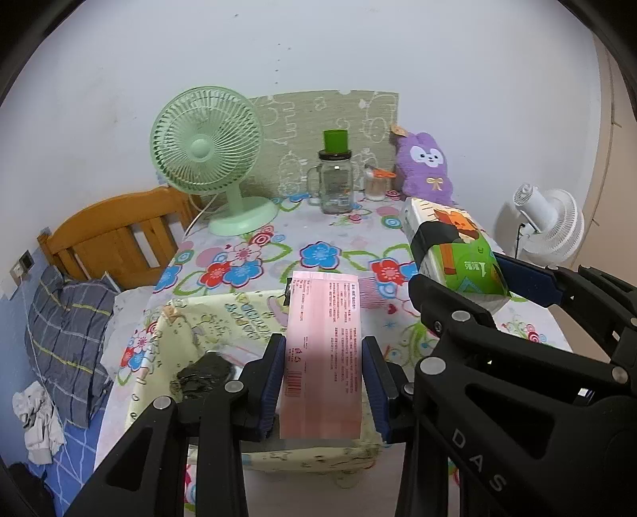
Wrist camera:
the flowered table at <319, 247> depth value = 45 centimeters.
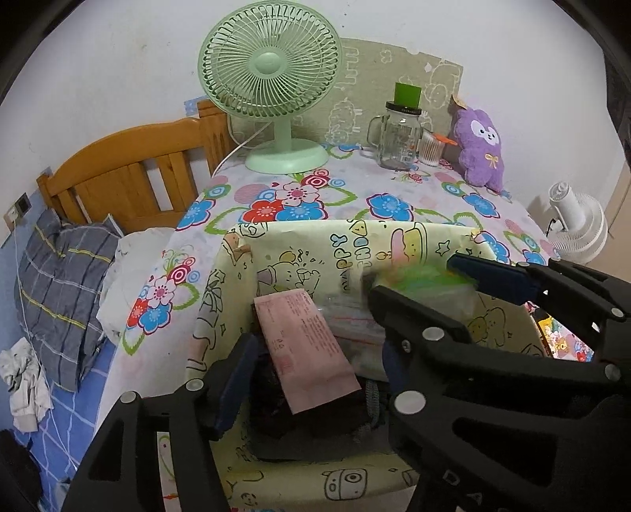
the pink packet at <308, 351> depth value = 13 centimeters.
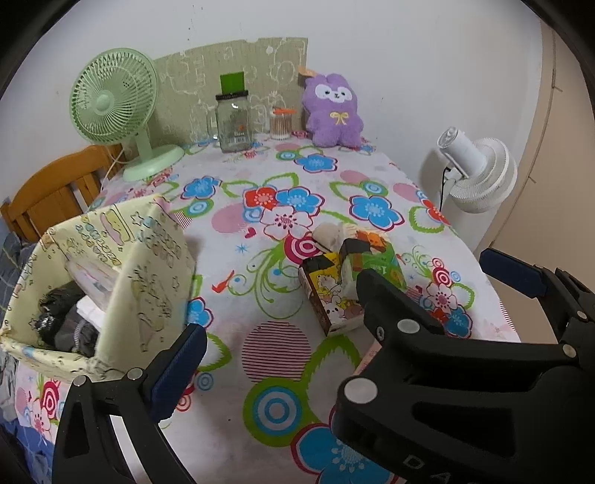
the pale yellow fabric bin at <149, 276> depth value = 13 centimeters.
